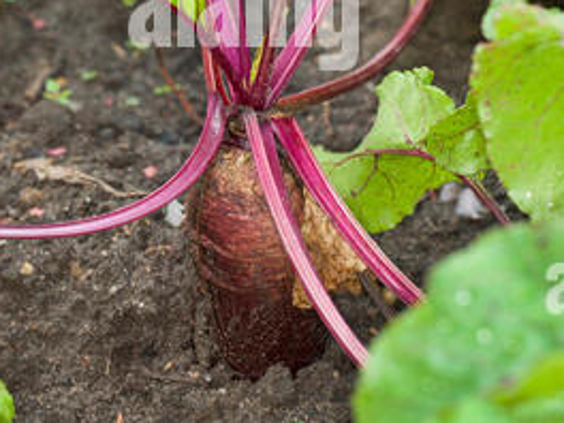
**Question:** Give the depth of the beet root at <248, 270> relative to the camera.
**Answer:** approximately 768 mm

